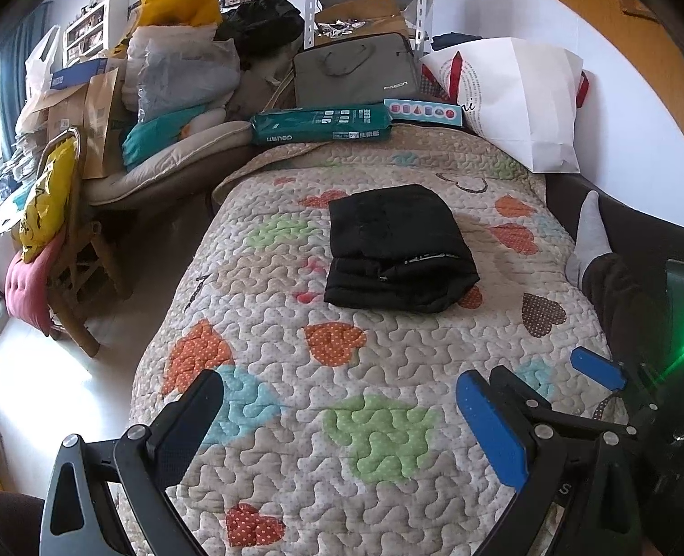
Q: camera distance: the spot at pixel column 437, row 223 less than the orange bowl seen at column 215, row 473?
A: No orange bowl in view, so I can't say.
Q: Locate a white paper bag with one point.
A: column 523, row 100
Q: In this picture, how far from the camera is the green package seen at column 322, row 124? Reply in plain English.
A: In camera coordinates, the green package seen at column 322, row 124 has a depth of 56.4 centimetres.
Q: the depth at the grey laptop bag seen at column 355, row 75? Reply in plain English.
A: The grey laptop bag seen at column 355, row 75 has a depth from the camera of 67.8 centimetres.
